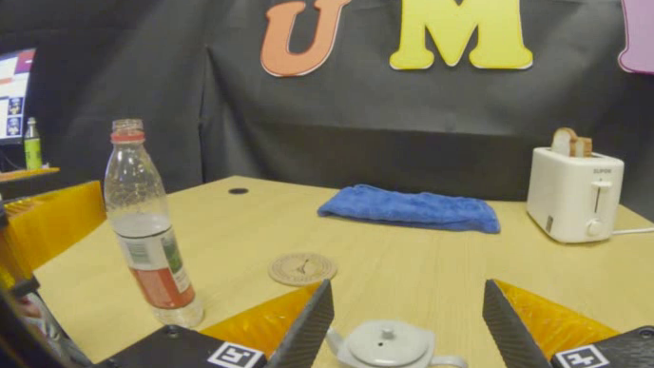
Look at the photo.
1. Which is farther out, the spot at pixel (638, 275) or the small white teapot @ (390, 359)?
spot at pixel (638, 275)
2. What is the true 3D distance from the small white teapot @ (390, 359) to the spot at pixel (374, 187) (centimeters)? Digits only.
59.1
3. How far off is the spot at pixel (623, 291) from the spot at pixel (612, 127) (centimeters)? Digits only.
45.5
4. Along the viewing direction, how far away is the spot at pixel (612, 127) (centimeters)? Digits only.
43.2
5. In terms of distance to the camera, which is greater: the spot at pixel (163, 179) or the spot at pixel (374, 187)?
spot at pixel (163, 179)
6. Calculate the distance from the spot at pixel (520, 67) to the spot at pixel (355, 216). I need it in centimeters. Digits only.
52.5
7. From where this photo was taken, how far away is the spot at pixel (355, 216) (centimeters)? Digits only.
60.7
